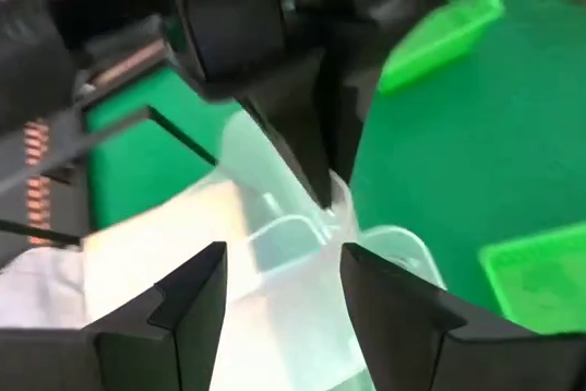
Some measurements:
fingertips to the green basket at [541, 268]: right: 21.5 cm, then down: 8.8 cm, then forward: 14.2 cm
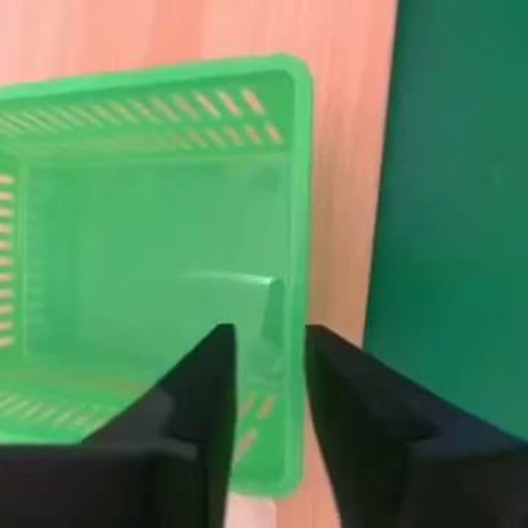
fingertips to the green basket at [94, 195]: left: 6.4 cm, then up: 1.7 cm, then forward: 9.3 cm
